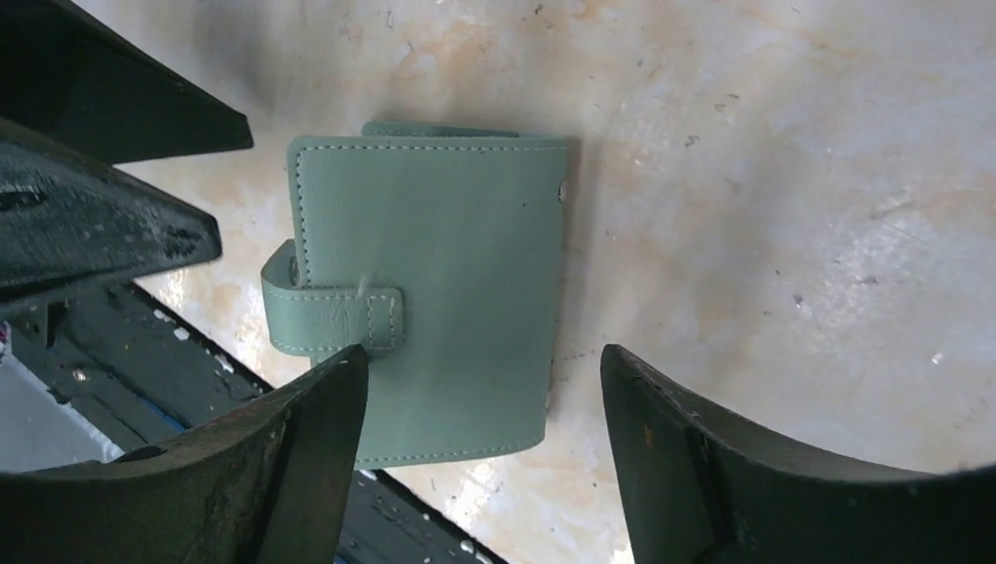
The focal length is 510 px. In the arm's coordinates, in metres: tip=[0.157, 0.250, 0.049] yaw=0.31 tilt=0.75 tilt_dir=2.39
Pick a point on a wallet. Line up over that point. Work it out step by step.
Wallet: pixel (412, 273)
Spot straight below the gripper: (500, 343)
Gap right in the picture ≈ -0.021 m
Gap up in the picture ≈ 0.024 m
Picture right, in the arm's axes = (cos(yaw), sin(yaw)) = (cos(0.31), sin(0.31)) = (0.952, 0.305)
Picture up, in the arm's axes = (-sin(yaw), cos(yaw)) = (-0.305, 0.952)
Move = gap right × picture right + gap up × picture up = -0.021 × (0.952, 0.305) + 0.024 × (-0.305, 0.952) = (-0.027, 0.016) m
Goal = tip + move = (0.157, 0.250) + (-0.027, 0.016) = (0.130, 0.266) m
Length of the move = √((-0.027)² + 0.016²) = 0.031 m
Lined up before moving (within 0.02 m)? 0.031 ≥ 0.02, so no
